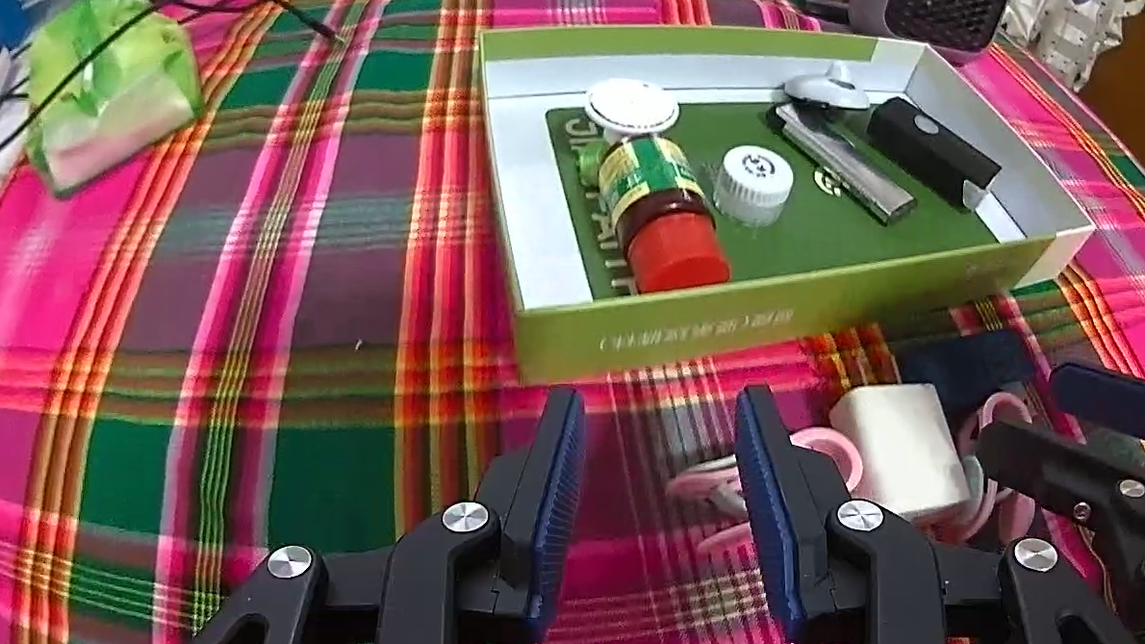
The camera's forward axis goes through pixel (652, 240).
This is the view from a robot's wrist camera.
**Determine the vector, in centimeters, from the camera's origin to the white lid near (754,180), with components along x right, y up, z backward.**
3.6, 2.5, -20.9

